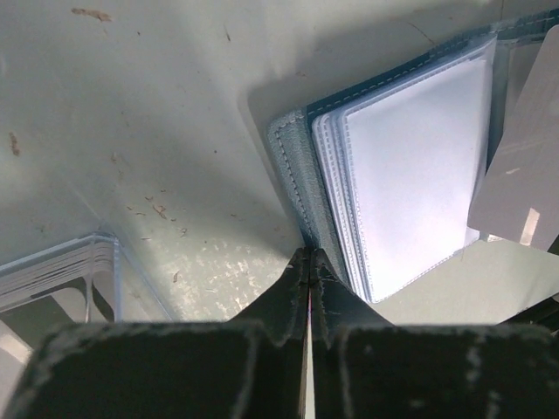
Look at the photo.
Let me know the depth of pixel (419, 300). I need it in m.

0.203 metres

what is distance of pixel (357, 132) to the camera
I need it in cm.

11.2 centimetres

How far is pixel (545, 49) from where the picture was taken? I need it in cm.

11.0 centimetres

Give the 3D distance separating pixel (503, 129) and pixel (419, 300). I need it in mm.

107 millimetres

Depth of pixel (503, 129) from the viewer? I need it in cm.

13.4 centimetres

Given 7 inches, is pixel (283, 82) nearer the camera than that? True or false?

true

